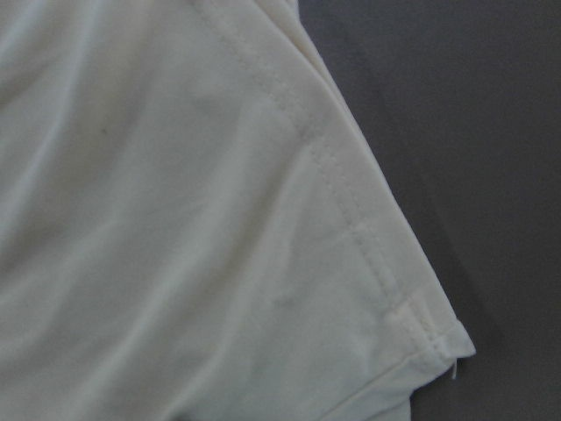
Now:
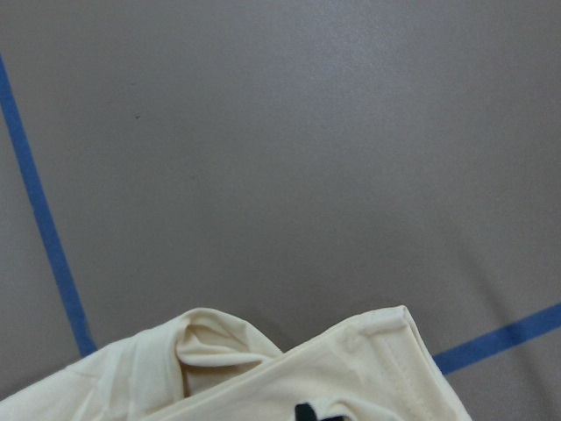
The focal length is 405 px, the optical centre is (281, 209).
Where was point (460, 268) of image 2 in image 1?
out of view
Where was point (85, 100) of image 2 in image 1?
out of view
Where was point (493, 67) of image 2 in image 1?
out of view
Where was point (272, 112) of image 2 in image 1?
out of view
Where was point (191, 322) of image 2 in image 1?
out of view
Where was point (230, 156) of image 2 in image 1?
out of view
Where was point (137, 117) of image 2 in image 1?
out of view
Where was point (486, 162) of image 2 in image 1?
out of view
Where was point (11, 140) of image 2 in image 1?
out of view
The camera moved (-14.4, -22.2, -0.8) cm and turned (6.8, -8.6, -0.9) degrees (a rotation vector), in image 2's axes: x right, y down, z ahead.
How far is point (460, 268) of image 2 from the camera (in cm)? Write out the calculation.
In image 1: out of view, so can't triangulate
Depth by eye ≈ 19.6 cm
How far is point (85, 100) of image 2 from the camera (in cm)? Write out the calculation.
In image 1: out of view, so can't triangulate
Depth by eye ≈ 24.1 cm
